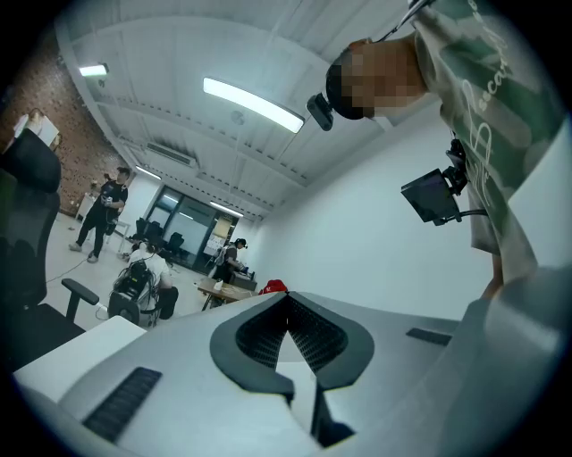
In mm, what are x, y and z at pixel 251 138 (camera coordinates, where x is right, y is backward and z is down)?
(-598, -2041, -1537)

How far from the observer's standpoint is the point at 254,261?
11.907 feet

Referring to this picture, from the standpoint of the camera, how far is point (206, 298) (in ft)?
8.10

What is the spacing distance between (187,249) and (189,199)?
1727mm

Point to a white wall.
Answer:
(357, 240)

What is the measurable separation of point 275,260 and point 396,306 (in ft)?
6.65

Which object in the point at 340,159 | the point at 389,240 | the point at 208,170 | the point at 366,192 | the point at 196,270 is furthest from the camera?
the point at 196,270

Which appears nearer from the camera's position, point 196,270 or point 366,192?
point 366,192

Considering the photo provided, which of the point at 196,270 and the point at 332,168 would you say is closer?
the point at 332,168

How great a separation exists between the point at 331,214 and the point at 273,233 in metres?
1.82

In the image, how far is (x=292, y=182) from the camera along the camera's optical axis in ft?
8.43

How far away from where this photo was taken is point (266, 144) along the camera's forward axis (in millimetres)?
2081

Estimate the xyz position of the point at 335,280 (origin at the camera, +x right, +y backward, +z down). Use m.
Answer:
(0.426, -1.097, 0.458)

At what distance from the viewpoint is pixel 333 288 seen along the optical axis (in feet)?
3.53

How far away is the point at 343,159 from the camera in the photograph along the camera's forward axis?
182.5 cm

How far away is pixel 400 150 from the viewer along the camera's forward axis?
3.083 feet

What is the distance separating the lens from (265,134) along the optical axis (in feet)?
6.24

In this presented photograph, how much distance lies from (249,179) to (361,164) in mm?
2620
